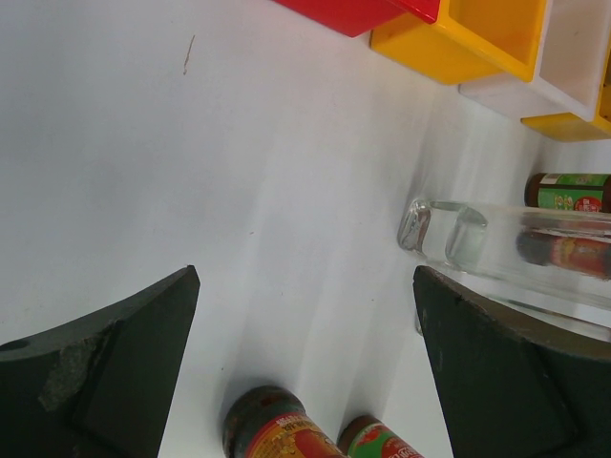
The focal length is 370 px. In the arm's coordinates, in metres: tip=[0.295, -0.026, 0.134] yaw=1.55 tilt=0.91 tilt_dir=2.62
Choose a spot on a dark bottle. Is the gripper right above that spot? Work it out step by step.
Dark bottle: pixel (268, 425)
Going straight down, the gripper lands at: (210, 241)
Offset right in the image ≈ 0.024 m
Offset up in the image ≈ -0.123 m
Image right, in the arm's axes = (cos(yaw), sin(yaw)) = (cos(1.55), sin(1.55)) = (0.021, 1.000)
Image up, in the arm's axes = (-sin(yaw), cos(yaw)) = (-1.000, 0.021)
Move = offset right * image right + offset up * image up = 0.024 * (0.021, 1.000) + (-0.123) * (-1.000, 0.021) = (0.124, 0.021) m
Target = tip + move = (0.295, -0.026) + (0.124, 0.021) = (0.419, -0.005) m
Distance to move = sqrt(0.124^2 + 0.021^2) = 0.126 m
Lined up (within 0.02 m)? 0.126 >= 0.02, so no
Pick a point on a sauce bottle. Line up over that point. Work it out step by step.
Sauce bottle: pixel (558, 191)
Going straight down, the gripper lands at: (210, 241)
Offset right in the image ≈ 0.400 m
Offset up in the image ≈ 0.031 m
Image right, in the arm's axes = (cos(yaw), sin(yaw)) = (cos(1.55), sin(1.55)) = (0.021, 1.000)
Image up, in the arm's axes = (-sin(yaw), cos(yaw)) = (-1.000, 0.021)
Move = offset right * image right + offset up * image up = 0.400 * (0.021, 1.000) + 0.031 * (-1.000, 0.021) = (-0.023, 0.401) m
Target = tip + move = (0.295, -0.026) + (-0.023, 0.401) = (0.272, 0.375) m
Distance to move = sqrt((-0.023)^2 + 0.401^2) = 0.402 m
Lined up before the move (within 0.02 m)? 0.402 >= 0.02, so no
